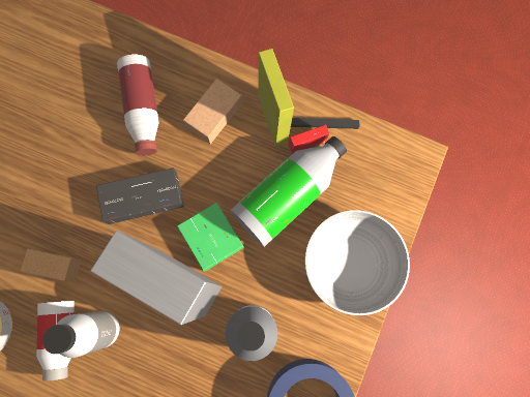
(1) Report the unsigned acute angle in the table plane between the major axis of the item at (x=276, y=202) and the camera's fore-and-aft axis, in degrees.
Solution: 43
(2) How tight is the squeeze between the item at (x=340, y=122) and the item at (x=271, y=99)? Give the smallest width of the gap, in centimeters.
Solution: 1.0
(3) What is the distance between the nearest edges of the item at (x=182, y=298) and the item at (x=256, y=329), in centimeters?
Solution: 3.4
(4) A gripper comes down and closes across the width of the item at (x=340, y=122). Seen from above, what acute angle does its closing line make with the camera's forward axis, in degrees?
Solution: 2
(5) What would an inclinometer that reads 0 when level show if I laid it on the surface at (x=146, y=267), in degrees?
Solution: 0
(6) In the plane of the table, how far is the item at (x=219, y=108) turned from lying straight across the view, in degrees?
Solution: 54
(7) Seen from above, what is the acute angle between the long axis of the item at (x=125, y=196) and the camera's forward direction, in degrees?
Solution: 73
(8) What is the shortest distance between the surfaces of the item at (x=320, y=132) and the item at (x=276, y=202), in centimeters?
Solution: 0.5
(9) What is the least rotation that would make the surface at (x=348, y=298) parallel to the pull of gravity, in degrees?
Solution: 45
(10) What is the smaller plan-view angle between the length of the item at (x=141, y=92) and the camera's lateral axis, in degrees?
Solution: 79
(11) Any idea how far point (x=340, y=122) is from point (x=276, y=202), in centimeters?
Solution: 17.4
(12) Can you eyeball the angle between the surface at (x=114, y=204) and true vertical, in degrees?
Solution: 90
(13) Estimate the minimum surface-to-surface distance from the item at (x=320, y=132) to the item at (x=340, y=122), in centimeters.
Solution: 0.9
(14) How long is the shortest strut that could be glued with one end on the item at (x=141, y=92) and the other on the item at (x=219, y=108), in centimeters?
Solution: 3.6
